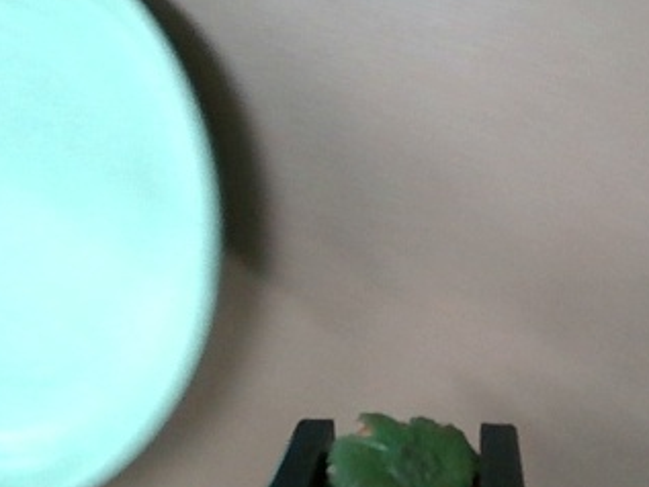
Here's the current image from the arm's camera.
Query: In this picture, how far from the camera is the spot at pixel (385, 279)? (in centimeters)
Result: 24.8
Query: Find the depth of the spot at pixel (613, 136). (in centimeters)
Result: 22.0
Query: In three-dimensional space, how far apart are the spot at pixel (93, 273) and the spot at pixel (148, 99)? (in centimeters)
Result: 6.0
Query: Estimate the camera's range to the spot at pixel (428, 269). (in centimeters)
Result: 24.3
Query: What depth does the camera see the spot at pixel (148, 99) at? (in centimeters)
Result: 25.4
